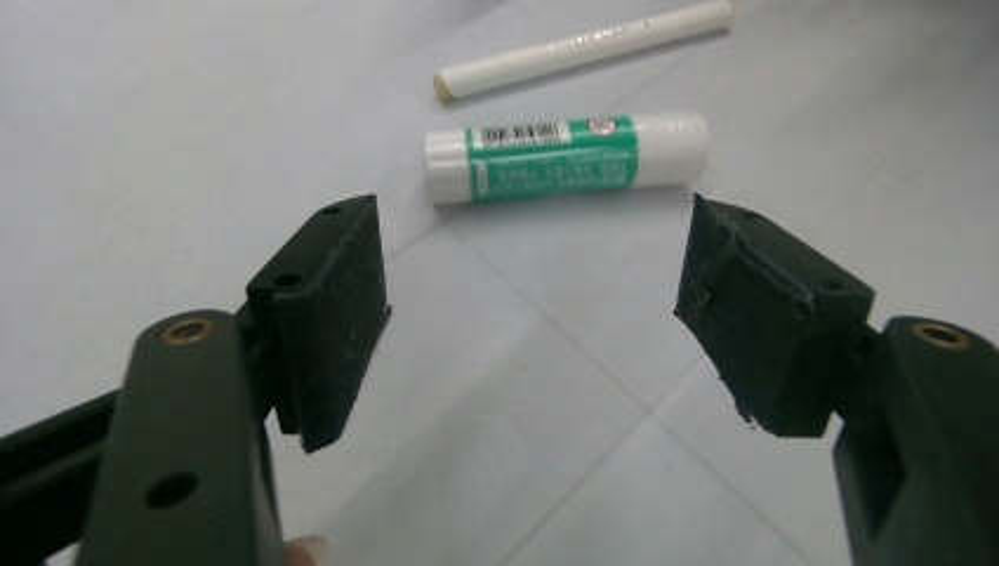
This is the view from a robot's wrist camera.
Query: If you measured straight from the green-and-white glue stick near (566, 156) to the thin white stick near (583, 48) with a ruler, what would you get? A rough figure will do.
Result: They're about 8 centimetres apart.
Query: How big is the green-and-white glue stick near (566, 156) along its longest side? A rough figure will do.
Result: around 9 centimetres
